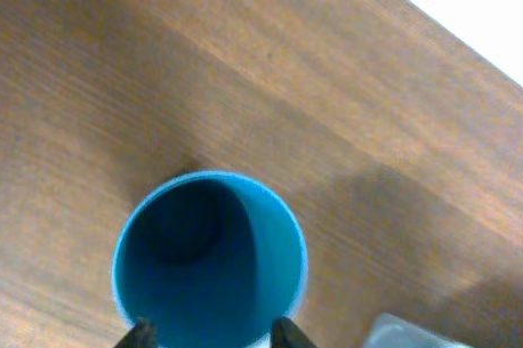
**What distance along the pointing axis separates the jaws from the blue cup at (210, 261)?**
20.1 cm along the approach axis.

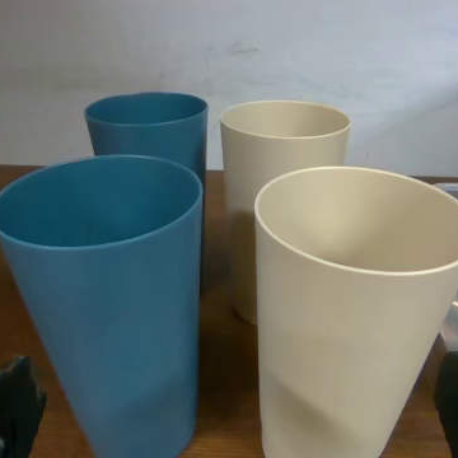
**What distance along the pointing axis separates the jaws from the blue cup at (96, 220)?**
13.8 cm along the approach axis.

